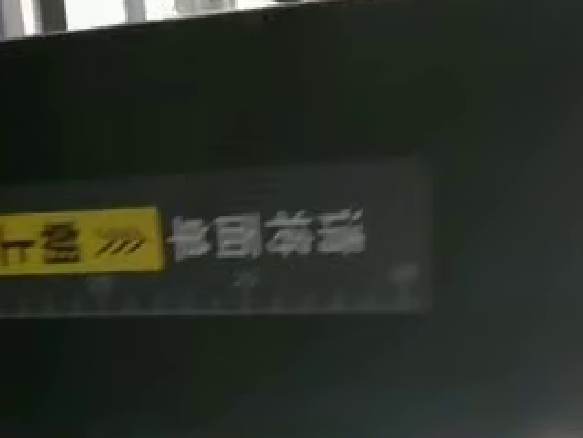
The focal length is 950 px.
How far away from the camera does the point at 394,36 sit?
221 mm

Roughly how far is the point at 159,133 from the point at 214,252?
1.27 inches

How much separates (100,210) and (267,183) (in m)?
0.04

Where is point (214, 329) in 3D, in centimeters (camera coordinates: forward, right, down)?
(24.2, -2.0, 2.8)

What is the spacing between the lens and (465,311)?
0.23 metres

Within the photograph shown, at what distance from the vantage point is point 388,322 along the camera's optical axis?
237 millimetres

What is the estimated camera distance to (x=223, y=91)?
0.744 feet

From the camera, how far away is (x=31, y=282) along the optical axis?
243 millimetres

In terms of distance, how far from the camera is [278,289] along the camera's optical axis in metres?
0.24

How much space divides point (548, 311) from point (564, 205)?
25 millimetres

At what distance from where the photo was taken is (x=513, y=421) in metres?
0.24

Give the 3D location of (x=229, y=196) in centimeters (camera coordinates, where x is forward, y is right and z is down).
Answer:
(23.3, -1.6, -0.5)

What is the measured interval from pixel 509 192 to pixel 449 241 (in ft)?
0.06

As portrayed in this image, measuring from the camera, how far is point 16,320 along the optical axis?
24.6cm

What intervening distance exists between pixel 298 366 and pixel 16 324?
0.07 meters

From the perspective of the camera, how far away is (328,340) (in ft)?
0.79

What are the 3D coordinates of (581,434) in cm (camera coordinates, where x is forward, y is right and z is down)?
(24.1, 6.6, 5.0)
